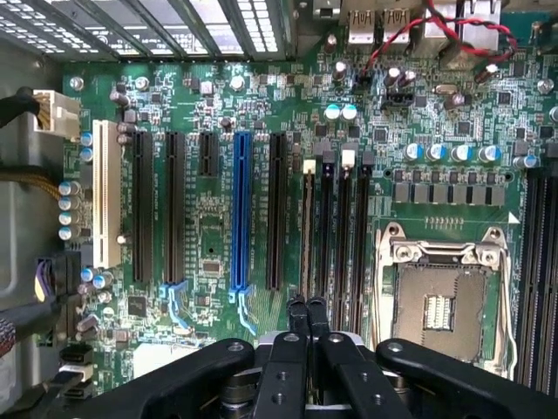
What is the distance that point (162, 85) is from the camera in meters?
0.204

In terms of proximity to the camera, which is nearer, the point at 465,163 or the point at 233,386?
the point at 233,386

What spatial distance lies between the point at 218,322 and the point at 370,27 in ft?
0.612

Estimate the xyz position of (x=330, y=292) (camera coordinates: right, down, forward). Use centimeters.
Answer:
(3.0, 4.6, 20.0)

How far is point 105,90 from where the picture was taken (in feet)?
0.679

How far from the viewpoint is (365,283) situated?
0.651ft

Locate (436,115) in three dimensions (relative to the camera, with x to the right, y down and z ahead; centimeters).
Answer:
(8.8, -5.5, 19.1)

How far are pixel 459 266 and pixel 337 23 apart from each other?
15.1cm

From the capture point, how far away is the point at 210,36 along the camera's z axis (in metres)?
0.173

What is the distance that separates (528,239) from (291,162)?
0.456 ft

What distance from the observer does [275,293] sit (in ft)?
0.675

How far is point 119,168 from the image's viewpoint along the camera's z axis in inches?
8.08

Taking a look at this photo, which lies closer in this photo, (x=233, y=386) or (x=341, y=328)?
(x=233, y=386)

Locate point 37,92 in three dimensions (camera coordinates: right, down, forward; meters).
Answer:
(-0.131, -0.066, 0.185)

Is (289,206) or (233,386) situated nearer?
(233,386)

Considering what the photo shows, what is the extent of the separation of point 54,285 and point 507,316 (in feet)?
0.835

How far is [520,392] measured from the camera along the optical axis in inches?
3.10

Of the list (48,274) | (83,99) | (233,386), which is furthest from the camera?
(83,99)

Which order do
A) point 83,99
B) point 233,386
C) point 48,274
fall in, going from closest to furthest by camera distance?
point 233,386
point 48,274
point 83,99

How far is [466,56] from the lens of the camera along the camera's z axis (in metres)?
0.168

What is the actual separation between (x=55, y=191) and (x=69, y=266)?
0.047m

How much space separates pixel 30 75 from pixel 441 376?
246 mm

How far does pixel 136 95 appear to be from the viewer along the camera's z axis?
0.675 feet
